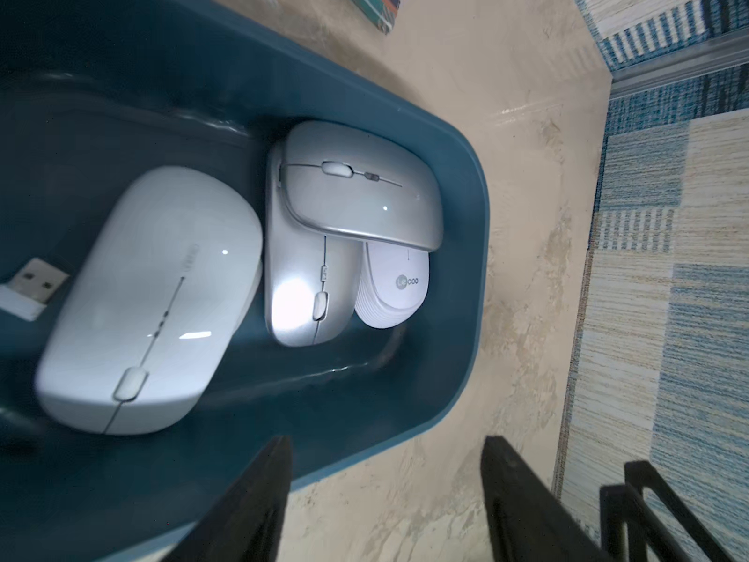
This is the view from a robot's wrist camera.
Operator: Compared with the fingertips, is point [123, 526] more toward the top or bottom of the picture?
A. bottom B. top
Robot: A
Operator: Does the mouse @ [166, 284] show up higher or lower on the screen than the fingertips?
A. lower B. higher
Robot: B
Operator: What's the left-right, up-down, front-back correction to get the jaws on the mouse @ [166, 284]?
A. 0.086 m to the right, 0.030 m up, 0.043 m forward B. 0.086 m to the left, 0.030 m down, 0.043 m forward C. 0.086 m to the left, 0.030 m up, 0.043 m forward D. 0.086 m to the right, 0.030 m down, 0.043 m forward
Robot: C
